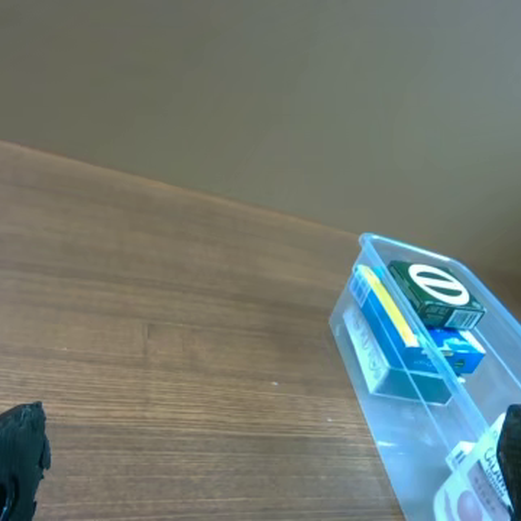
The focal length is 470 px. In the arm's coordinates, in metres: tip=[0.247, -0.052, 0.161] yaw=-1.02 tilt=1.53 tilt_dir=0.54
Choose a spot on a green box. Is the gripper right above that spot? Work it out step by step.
Green box: at (446, 306)
Going straight down, the gripper lands: below the picture
Offset right in the picture ~ 0.180 m
Offset up in the picture ~ 0.252 m
Picture right, in the arm's axes = (cos(yaw), sin(yaw)) = (cos(-1.02), sin(-1.02)) = (0.523, -0.852)
Picture up, in the arm's axes = (-sin(yaw), cos(yaw)) = (0.852, 0.523)
Move = offset right * picture right + offset up * picture up = 0.180 * (0.523, -0.852) + 0.252 * (0.852, 0.523) = (0.309, -0.022) m
Target = tip + move = (0.247, -0.052) + (0.309, -0.022) = (0.556, -0.074) m
Distance to move = sqrt(0.309**2 + (-0.022)**2) = 0.310 m
Lined up (within 0.02 m)? 0.310 >= 0.02, so no
